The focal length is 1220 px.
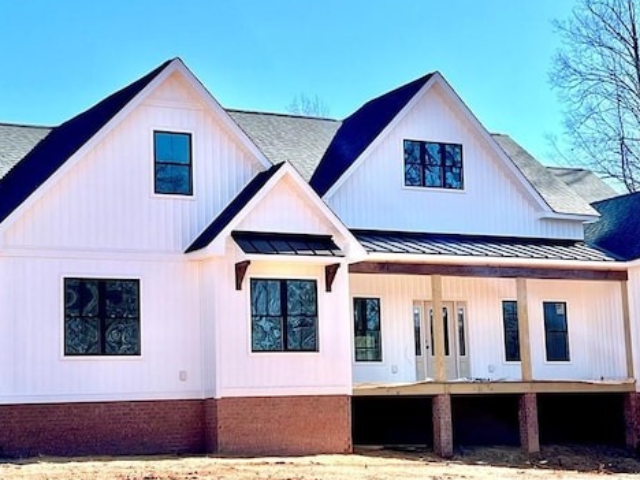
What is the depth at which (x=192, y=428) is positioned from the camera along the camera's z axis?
2311 cm

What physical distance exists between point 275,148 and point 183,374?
7235mm

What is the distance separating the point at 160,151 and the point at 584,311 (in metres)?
11.8

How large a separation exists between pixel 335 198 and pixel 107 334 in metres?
6.23

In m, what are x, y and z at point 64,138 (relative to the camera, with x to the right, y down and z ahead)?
(-5.22, -2.07, 25.19)

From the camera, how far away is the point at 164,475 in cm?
1812

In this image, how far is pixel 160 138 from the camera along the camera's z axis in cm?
2366

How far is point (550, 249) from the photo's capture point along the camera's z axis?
27975mm

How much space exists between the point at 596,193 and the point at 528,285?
668 cm

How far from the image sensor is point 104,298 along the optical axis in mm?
22676

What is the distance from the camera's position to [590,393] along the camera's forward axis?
2854cm

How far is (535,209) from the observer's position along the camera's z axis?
94.0 ft

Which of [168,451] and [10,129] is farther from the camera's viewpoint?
[10,129]

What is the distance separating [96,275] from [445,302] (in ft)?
29.6

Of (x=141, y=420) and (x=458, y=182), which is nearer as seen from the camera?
(x=141, y=420)

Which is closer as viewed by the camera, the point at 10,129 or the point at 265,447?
the point at 265,447

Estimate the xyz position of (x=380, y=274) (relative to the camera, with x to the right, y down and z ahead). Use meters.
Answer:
(1.29, 0.72, 25.84)

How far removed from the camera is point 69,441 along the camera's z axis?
72.1ft

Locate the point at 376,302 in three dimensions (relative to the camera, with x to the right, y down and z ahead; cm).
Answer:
(127, 141, 2736)

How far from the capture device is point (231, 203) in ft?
79.0

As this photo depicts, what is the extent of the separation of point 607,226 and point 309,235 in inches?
388
